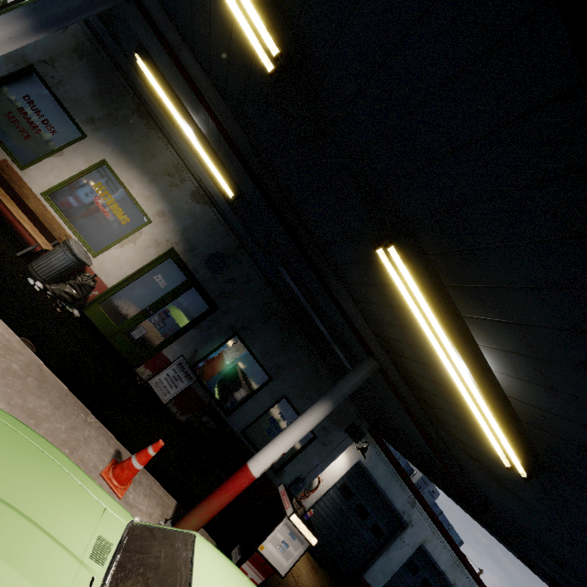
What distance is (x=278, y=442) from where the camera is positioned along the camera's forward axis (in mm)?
4375

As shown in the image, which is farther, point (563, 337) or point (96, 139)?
point (96, 139)

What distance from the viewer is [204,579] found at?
211cm

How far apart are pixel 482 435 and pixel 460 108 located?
12.8 ft

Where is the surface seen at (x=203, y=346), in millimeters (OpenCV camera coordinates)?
(-2374, 1386, 7711)

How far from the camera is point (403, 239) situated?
2500 mm

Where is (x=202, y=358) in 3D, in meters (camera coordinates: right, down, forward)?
(-2.39, 1.69, 7.69)

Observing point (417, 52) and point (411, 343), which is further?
point (411, 343)

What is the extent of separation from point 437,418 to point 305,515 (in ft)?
8.34

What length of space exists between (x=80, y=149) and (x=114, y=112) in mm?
1175

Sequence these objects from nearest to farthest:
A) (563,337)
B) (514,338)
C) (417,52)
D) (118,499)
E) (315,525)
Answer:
(417,52) < (563,337) < (514,338) < (118,499) < (315,525)

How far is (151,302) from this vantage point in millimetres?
7402

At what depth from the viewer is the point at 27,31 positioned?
344 centimetres

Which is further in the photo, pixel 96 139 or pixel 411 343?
pixel 96 139

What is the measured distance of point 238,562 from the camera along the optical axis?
13.6 ft

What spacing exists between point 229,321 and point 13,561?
6.35 metres

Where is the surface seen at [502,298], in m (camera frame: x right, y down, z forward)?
(1.51, 0.04, 2.13)

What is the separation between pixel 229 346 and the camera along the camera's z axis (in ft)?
26.1

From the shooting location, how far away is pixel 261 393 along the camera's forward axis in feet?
26.9

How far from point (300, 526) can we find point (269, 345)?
14.7 ft

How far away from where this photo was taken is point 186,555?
2240 mm

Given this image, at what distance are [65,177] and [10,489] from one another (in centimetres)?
710

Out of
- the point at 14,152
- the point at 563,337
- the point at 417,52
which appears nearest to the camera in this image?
the point at 417,52
